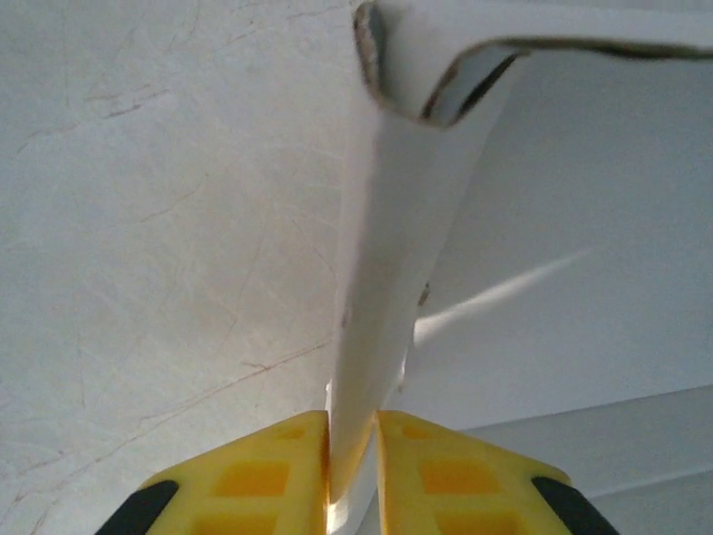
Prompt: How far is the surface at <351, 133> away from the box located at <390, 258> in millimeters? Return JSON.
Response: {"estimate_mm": 37}

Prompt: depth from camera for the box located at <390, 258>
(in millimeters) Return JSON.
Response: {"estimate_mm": 123}

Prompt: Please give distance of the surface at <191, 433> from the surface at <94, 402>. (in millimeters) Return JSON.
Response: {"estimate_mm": 28}

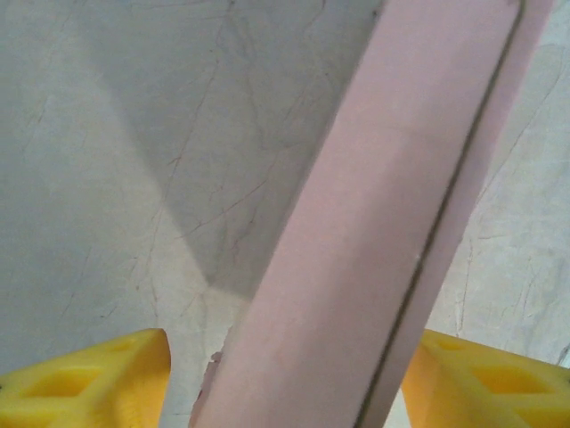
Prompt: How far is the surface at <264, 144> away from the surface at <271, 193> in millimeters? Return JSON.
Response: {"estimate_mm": 28}

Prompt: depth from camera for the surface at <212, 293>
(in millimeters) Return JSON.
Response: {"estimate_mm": 197}

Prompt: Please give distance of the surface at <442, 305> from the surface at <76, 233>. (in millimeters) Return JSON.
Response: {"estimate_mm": 214}

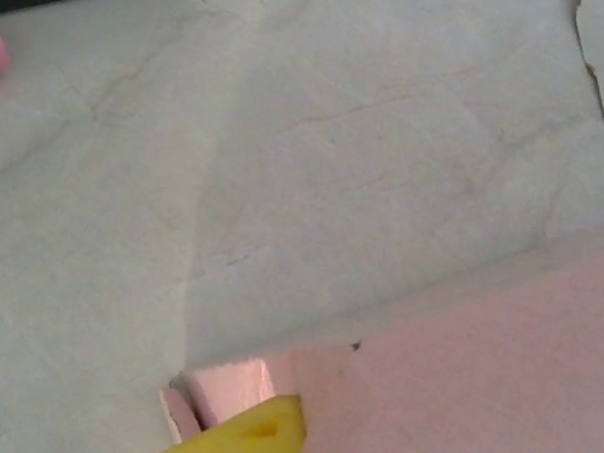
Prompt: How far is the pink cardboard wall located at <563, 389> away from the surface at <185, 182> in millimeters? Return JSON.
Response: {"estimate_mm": 179}

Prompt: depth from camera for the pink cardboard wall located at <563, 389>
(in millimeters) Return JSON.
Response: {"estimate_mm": 54}

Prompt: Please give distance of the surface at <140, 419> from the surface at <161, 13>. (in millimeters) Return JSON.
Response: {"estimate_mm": 152}

